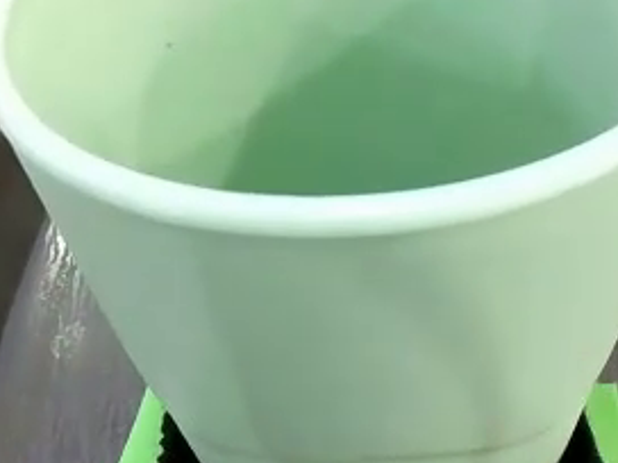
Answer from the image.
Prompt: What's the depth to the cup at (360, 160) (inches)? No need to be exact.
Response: It's roughly 5 in from the lens.

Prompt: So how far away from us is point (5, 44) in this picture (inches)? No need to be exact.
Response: Somewhere near 3 in.

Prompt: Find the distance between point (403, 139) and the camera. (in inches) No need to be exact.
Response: Estimated at 5 in.

